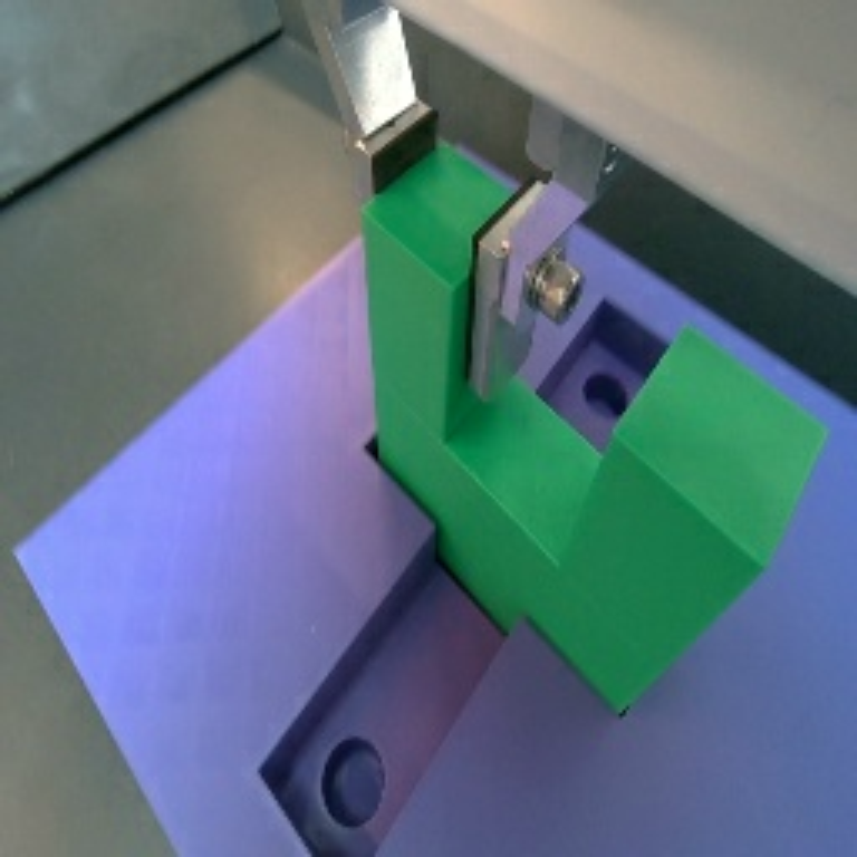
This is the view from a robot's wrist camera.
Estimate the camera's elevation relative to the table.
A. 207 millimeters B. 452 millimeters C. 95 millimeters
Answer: A
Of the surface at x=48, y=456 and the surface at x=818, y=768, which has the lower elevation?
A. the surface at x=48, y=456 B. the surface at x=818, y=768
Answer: A
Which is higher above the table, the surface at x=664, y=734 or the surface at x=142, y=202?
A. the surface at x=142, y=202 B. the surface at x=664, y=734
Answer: B
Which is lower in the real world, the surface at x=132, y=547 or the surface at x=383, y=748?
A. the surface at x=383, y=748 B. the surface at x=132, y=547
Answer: A
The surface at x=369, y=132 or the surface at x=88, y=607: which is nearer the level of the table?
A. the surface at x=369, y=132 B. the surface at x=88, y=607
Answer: B
